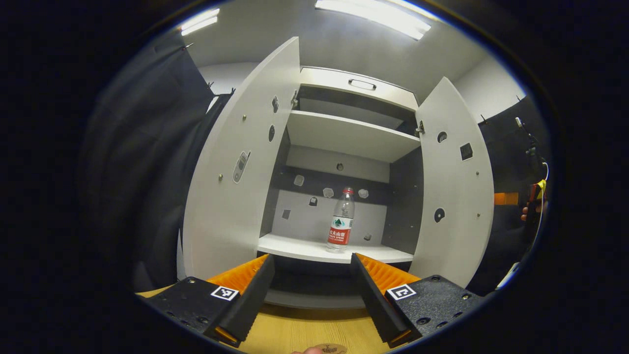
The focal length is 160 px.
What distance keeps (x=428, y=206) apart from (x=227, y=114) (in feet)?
1.699

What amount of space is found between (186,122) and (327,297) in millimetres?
1178

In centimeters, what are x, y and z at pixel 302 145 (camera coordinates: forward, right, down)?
(68.1, -4.7, -17.1)

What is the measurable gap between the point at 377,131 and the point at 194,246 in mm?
543

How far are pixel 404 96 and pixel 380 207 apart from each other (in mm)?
563

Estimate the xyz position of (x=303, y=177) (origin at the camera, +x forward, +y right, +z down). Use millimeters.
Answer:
(667, -41, -10)

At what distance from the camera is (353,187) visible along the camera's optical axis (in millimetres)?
671

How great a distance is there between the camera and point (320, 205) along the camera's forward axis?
2.136 ft

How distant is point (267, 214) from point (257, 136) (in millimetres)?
341

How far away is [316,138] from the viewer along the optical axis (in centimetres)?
59.6

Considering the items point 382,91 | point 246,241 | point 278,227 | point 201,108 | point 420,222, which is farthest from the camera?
point 201,108

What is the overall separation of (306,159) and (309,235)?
37.6 cm

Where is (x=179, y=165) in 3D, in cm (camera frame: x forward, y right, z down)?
(65.5, -77.4, -9.4)

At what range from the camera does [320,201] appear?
65.3 cm

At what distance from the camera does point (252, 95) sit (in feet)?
0.598

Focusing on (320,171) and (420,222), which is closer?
(420,222)

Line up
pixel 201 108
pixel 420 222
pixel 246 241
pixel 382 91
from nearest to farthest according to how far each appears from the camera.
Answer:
pixel 246 241 → pixel 420 222 → pixel 382 91 → pixel 201 108

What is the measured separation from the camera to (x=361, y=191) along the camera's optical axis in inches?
26.36

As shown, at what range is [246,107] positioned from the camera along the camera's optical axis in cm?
17.9

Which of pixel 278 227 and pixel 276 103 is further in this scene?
pixel 278 227

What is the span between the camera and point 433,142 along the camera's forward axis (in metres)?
0.369

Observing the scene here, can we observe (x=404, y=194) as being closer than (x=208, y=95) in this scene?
Yes

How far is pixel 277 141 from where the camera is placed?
1.236 ft
